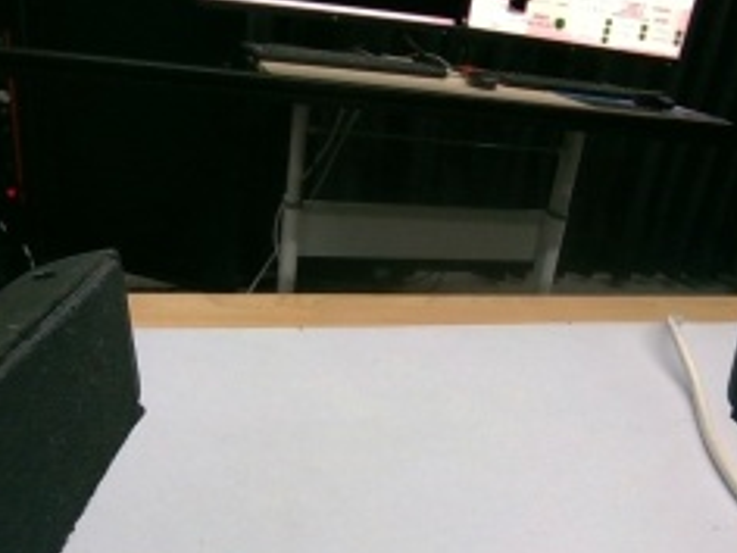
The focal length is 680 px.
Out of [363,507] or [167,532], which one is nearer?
[167,532]

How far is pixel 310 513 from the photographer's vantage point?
0.275 metres

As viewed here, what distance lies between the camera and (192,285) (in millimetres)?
1872

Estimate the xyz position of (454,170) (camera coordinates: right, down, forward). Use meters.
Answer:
(0.265, -0.323, 2.092)

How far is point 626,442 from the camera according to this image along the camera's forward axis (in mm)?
361

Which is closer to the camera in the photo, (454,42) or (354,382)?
(354,382)

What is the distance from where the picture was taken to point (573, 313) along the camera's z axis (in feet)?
1.759

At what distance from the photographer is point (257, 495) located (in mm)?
283

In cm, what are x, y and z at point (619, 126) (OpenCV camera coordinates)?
(42.0, -24.9, 113.0)

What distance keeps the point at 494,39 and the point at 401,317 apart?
48.09 inches

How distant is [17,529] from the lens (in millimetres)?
66

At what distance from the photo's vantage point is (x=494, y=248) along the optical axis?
69.39 inches

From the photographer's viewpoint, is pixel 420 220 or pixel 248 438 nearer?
pixel 248 438

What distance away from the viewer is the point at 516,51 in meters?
1.561

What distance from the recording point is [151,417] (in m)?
0.328

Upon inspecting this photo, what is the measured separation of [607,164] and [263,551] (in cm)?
208.3

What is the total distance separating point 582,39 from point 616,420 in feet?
4.262

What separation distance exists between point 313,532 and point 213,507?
1.67 inches

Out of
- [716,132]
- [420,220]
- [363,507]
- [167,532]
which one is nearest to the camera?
[167,532]

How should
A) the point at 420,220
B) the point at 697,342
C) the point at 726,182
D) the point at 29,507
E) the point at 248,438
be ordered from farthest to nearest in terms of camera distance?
the point at 726,182 > the point at 420,220 > the point at 697,342 > the point at 248,438 > the point at 29,507

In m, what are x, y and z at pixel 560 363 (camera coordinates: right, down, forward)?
(0.128, 0.058, 0.444)

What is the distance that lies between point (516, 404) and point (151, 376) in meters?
0.205

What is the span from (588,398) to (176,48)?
1.554 metres
